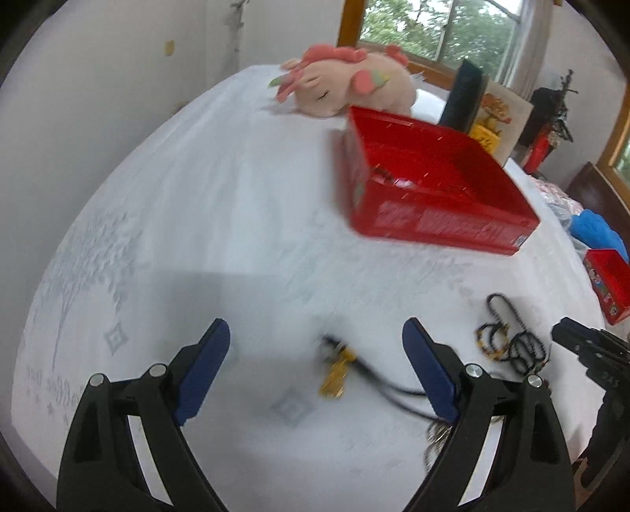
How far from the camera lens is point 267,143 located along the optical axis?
0.343 meters

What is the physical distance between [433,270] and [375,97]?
0.381 metres

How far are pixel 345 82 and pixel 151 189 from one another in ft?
1.219

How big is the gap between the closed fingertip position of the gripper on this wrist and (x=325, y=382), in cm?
5.8

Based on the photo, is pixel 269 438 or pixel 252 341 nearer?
pixel 269 438

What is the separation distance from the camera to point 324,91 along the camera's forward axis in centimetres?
36.6

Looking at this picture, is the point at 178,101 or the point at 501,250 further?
the point at 178,101

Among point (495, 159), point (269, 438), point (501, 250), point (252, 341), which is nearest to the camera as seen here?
point (269, 438)

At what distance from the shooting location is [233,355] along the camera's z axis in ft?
0.531

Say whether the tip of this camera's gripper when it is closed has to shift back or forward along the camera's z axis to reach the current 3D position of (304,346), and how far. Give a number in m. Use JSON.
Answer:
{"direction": "forward", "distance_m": 0.041}

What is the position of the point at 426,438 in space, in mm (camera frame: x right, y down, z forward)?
(83, 134, 131)

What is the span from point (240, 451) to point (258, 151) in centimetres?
35.7

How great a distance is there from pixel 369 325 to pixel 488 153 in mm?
365

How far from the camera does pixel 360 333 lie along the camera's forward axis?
18.1cm

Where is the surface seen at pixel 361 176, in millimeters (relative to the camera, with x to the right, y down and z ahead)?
(44, -80, 221)

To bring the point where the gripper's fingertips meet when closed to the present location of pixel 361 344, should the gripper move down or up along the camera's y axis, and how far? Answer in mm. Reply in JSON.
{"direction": "down", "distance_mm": 31}

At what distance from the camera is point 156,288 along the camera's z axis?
185 millimetres

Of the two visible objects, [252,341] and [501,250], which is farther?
[501,250]

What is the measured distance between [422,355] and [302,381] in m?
0.100

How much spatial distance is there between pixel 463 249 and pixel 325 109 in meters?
0.360

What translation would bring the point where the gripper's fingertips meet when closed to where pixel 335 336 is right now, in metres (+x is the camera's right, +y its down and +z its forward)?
(0.015, 0.024, 0.048)

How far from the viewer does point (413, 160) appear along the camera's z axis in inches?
14.52

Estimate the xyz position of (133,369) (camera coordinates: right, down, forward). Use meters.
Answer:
(-0.148, 0.089, 0.139)

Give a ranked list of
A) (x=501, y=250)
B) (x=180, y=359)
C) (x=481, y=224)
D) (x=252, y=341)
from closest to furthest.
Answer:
1. (x=180, y=359)
2. (x=252, y=341)
3. (x=481, y=224)
4. (x=501, y=250)

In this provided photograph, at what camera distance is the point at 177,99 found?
3.582 feet

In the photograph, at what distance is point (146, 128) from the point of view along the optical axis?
3.032 feet

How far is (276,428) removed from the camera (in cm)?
13.3
